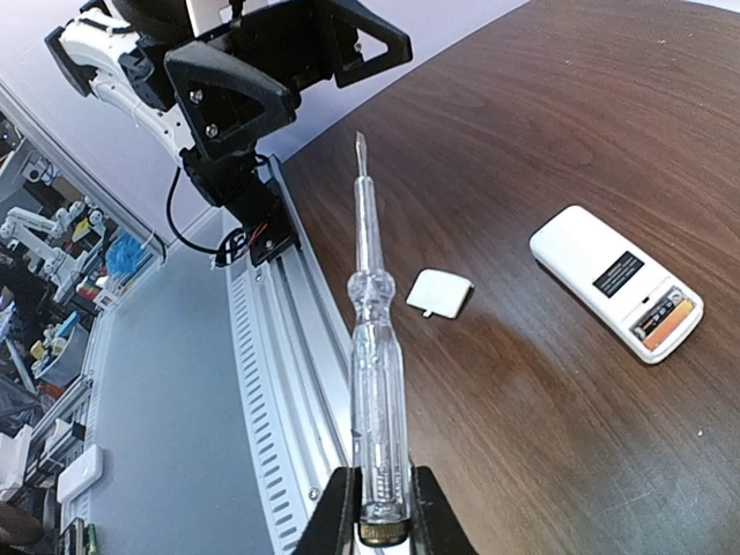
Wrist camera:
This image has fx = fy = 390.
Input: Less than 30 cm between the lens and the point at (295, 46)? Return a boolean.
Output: True
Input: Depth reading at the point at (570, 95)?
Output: 37.8 cm.
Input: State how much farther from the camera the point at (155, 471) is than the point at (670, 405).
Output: 18.1 cm.
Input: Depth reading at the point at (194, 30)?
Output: 21.2 cm.
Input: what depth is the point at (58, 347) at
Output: 136.5 cm.
